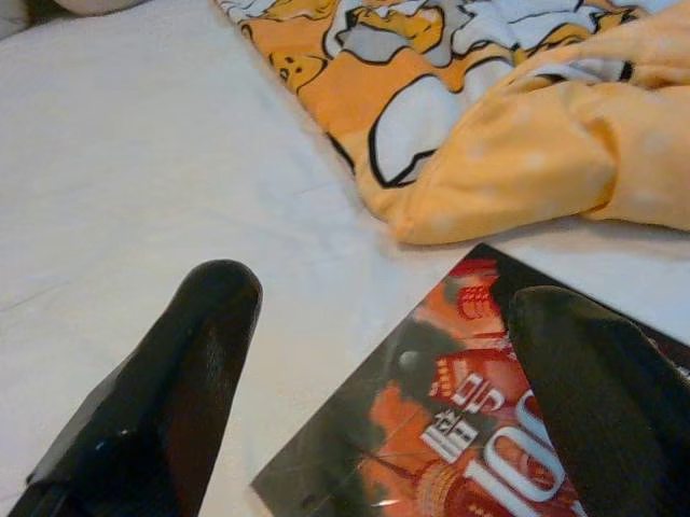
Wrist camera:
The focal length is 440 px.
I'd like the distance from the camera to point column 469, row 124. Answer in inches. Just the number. 9.1
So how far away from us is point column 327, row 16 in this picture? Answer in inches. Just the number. 18.8
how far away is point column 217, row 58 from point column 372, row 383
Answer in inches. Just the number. 17.0
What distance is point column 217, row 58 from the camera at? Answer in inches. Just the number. 18.9
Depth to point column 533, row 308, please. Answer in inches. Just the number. 3.7
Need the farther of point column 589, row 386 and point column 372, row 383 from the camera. point column 372, row 383
